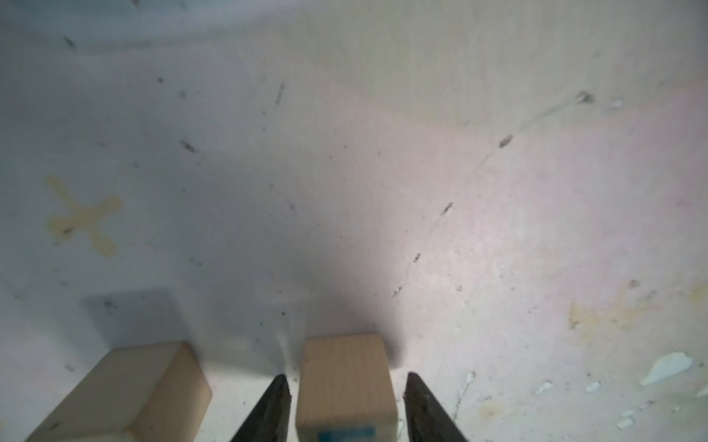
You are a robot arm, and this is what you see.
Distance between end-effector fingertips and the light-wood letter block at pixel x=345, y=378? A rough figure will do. 0.02 m.
